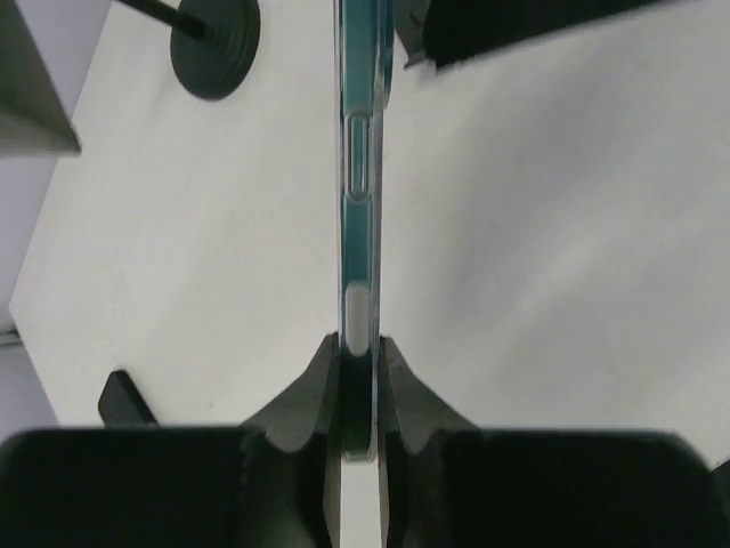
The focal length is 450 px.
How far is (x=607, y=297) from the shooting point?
0.822 ft

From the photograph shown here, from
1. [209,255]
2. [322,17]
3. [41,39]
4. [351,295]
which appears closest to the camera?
[351,295]

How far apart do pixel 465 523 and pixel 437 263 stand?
11.08 inches

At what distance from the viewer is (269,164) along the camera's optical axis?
389 millimetres

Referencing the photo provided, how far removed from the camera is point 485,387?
292mm

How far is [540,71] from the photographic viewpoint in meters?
0.265

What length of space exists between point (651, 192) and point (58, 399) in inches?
29.80

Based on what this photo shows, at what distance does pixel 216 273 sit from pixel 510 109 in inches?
11.88

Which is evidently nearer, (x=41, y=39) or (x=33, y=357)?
(x=41, y=39)

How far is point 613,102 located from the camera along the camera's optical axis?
24.5 cm

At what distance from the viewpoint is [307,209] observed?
368 millimetres

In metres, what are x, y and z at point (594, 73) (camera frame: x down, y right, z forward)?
(-0.116, 0.128, 0.249)

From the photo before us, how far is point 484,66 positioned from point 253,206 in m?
0.224

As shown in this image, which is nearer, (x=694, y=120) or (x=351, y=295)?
(x=351, y=295)

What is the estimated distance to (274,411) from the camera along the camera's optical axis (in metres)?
0.079

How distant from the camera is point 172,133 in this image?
18.27 inches

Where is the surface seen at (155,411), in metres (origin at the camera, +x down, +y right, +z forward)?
(0.147, -0.240, 0.503)
